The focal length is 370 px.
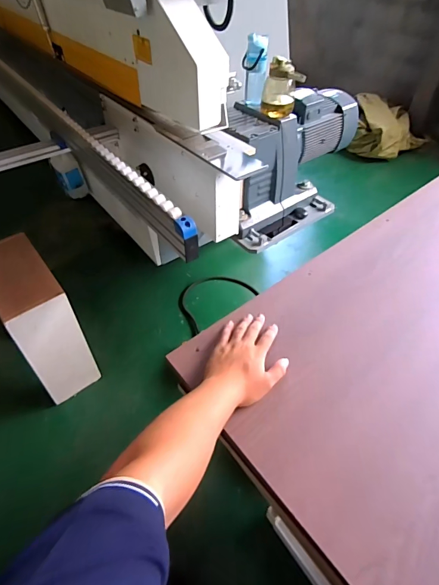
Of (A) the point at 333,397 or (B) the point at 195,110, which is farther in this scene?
(B) the point at 195,110

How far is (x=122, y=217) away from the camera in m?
2.042

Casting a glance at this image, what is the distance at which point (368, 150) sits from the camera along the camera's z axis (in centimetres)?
250.8

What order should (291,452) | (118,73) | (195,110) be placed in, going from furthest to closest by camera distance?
(118,73)
(195,110)
(291,452)

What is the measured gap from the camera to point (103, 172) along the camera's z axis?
116.3 cm

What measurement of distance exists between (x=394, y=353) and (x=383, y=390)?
0.246ft

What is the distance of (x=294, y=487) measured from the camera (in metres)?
0.498

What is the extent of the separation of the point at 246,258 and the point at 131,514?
178.3 centimetres

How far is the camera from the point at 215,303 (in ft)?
6.225

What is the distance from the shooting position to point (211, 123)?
107.7 centimetres

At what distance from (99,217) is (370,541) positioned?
2.003 m

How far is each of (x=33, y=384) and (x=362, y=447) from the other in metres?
1.454

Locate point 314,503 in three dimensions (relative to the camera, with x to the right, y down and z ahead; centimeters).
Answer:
(11.7, 25.8, 48.7)

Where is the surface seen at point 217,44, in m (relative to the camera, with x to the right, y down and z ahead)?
(-0.007, -0.701, 0.964)

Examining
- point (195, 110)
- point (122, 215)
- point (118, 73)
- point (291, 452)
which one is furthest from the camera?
point (122, 215)

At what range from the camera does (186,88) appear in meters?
1.029

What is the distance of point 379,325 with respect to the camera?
2.162 feet

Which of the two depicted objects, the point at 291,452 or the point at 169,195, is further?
the point at 169,195

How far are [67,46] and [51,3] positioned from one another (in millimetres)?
342

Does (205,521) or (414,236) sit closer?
(414,236)

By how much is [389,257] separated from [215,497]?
31.81 inches

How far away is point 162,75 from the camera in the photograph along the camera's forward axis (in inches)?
43.80

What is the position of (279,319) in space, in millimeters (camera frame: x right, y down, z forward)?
(106, 45, 664)
